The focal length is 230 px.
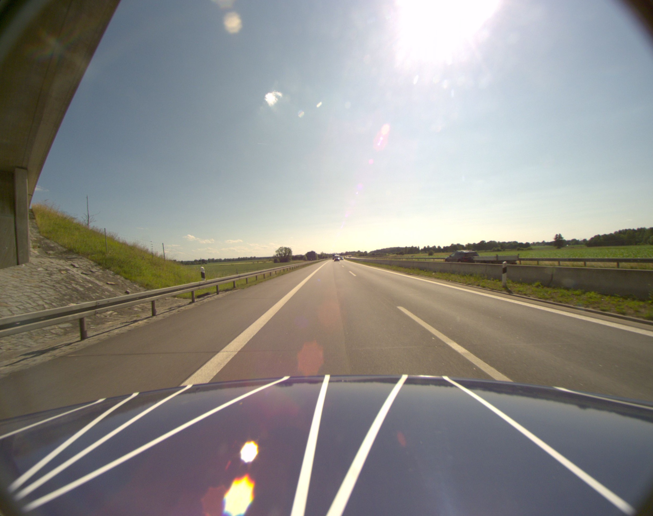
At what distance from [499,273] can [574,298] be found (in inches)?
157

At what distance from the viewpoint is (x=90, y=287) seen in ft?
34.4

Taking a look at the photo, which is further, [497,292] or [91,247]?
[91,247]

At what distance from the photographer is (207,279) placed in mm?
19605

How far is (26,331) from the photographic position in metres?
3.88

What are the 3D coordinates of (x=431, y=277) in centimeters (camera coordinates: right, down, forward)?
(712, 112, 1568)

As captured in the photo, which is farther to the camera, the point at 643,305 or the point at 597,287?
the point at 597,287

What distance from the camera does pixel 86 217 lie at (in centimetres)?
2039

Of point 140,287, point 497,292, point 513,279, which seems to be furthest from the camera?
point 140,287

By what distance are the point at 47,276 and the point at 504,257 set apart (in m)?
27.6

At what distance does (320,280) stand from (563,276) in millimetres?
12202

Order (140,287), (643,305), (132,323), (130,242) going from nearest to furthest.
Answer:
(643,305) → (132,323) → (140,287) → (130,242)

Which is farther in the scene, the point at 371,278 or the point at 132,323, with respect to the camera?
the point at 371,278

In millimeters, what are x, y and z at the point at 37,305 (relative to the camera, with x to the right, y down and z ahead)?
(-10113, 1572, 7986)

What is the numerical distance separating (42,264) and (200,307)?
902 cm

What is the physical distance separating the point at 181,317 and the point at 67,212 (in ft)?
65.1

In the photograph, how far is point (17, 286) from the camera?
8.68 meters

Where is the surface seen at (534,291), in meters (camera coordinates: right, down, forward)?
(7.61, 1.13, 8.45)

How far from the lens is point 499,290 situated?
9325 millimetres

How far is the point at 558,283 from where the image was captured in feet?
26.3

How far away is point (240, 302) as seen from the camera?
8903 millimetres

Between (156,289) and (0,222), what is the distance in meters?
5.79

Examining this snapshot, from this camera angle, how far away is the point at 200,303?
9.60 m
